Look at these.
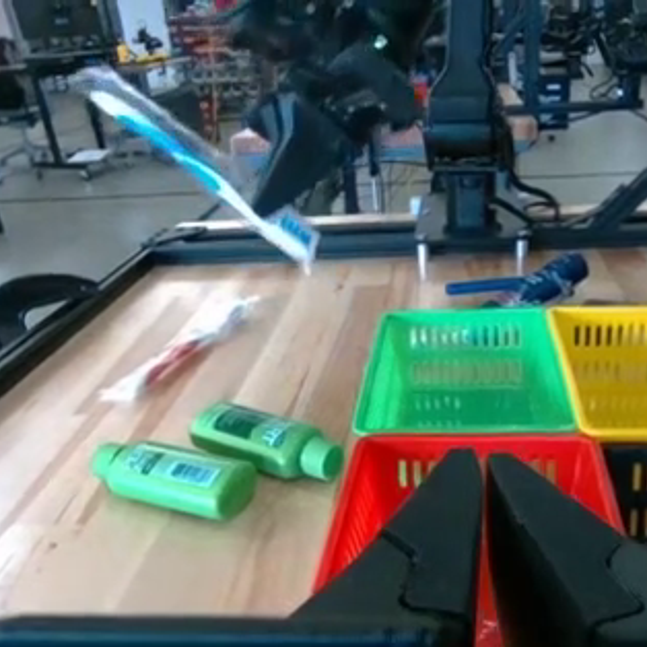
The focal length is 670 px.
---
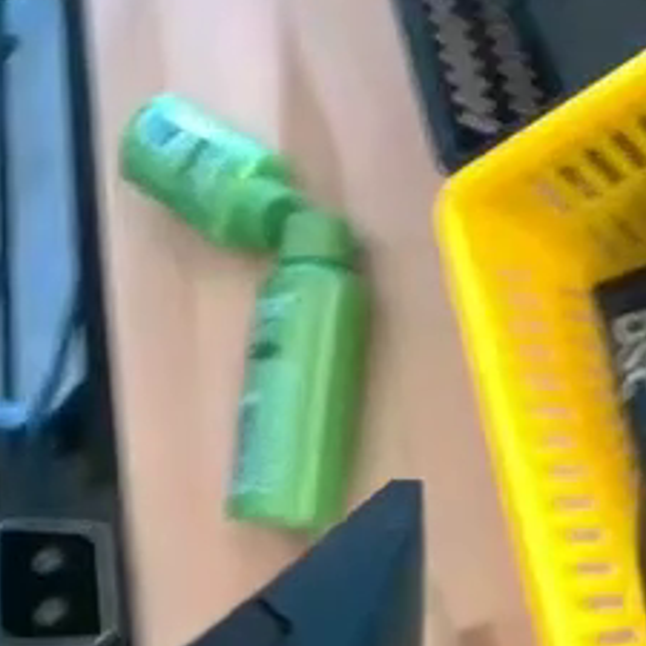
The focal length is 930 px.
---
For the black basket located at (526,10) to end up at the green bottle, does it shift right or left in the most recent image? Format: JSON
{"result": "left"}
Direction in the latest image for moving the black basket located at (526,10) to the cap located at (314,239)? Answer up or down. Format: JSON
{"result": "down"}
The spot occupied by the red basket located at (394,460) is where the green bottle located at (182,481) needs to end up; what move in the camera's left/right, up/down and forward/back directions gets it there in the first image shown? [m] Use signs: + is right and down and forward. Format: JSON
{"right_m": 0.116, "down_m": -0.016, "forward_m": -0.039}
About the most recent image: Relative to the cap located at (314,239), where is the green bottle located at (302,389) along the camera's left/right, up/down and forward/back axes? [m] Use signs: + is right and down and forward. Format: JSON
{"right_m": -0.001, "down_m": 0.046, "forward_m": -0.014}
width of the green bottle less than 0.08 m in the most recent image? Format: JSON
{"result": true}
